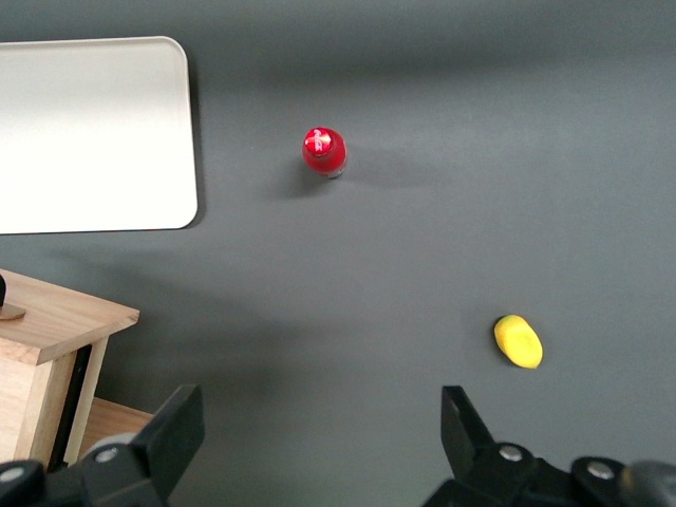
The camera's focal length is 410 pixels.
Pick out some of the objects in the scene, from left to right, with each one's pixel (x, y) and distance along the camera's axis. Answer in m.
wooden box: [52, 355], 0.334 m
white tray: [95, 134], 0.602 m
red bottle: [323, 149], 0.418 m
yellow lemon: [514, 337], 0.585 m

